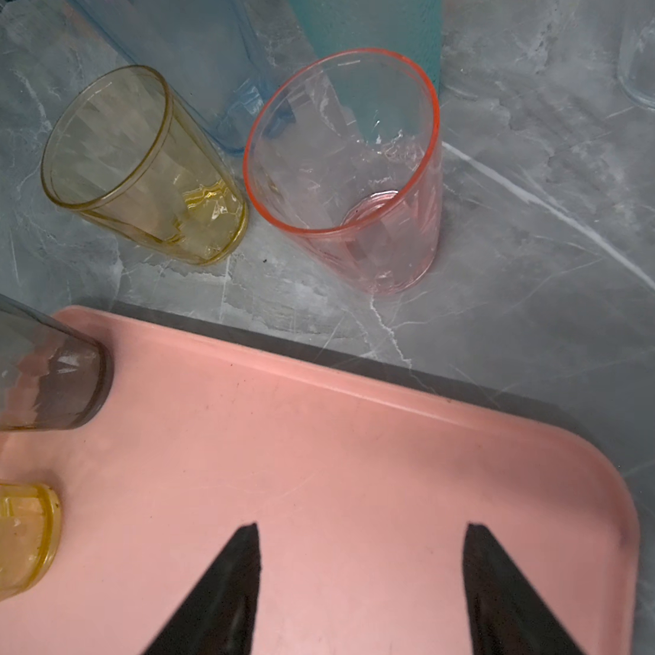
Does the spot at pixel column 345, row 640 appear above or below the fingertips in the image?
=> The spot at pixel column 345, row 640 appears below the fingertips in the image.
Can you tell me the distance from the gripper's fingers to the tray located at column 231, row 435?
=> The fingertips are 157 mm from the tray located at column 231, row 435.
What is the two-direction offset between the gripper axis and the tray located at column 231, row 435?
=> The sideways and vertical offset from the gripper's axis to the tray located at column 231, row 435 is 70 mm left and 75 mm down.
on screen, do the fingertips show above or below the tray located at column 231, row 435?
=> In the picture, the fingertips are below the tray located at column 231, row 435.
